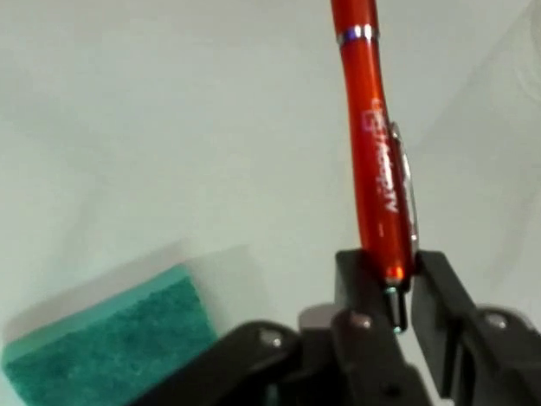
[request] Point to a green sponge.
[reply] column 113, row 353
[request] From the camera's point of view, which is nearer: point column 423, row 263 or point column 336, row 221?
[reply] Point column 423, row 263
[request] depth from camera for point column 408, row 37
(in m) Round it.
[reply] Roughly 0.30 m
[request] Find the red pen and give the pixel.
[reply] column 371, row 119
